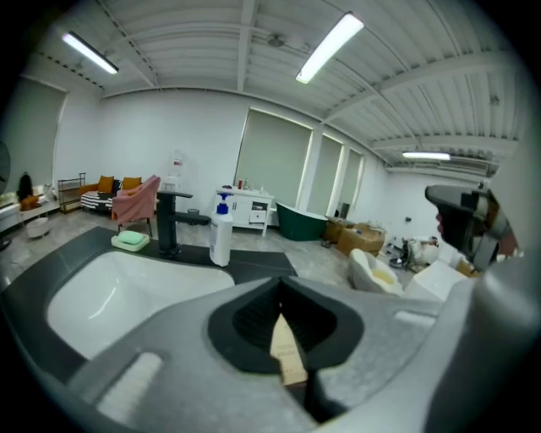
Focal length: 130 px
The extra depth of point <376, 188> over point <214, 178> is 1.22 metres.
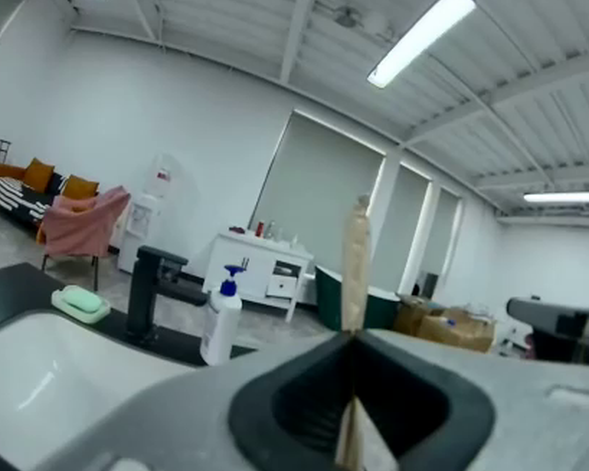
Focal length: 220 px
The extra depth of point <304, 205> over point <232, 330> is 2.42 metres.
